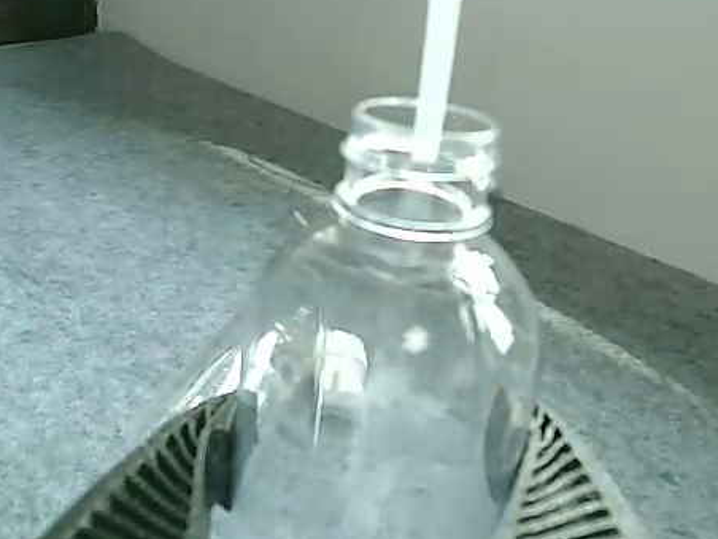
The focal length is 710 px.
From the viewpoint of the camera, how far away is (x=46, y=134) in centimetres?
49.8

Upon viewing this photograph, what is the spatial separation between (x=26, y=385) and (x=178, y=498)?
0.22 metres

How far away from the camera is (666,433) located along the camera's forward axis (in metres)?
0.32

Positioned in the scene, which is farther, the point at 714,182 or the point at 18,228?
the point at 714,182

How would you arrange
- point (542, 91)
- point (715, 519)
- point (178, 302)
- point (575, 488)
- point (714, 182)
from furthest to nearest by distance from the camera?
point (542, 91), point (714, 182), point (178, 302), point (715, 519), point (575, 488)

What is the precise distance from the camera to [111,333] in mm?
327

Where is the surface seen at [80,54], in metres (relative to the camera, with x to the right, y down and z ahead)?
(-0.256, -0.197, 0.655)

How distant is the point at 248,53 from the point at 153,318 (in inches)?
13.68

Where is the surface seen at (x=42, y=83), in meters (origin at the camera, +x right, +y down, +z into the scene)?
(-0.258, -0.151, 0.579)

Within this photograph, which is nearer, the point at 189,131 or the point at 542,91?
the point at 542,91

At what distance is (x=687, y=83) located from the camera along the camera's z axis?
0.42 meters

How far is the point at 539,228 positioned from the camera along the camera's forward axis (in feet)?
1.57

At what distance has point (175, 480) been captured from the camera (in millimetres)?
101

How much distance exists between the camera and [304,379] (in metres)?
0.11

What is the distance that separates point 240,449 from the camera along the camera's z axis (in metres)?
0.12

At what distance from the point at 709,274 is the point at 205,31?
1.499ft

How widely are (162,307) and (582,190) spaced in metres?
0.28
